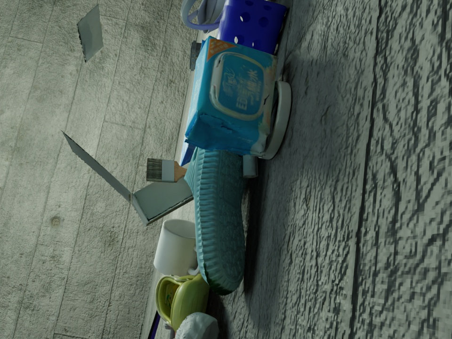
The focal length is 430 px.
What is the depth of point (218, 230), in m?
0.520
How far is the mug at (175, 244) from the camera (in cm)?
86.7
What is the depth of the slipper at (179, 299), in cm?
66.8
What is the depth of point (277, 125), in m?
0.505
